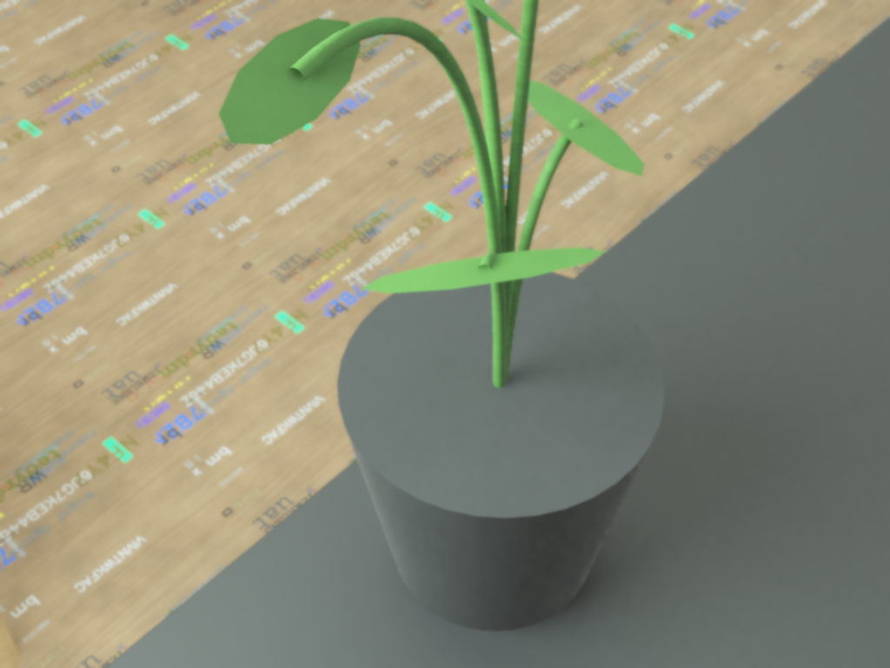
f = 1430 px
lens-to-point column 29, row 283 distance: 168.8 cm
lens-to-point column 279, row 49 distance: 30.0 cm
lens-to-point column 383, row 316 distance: 52.4 cm
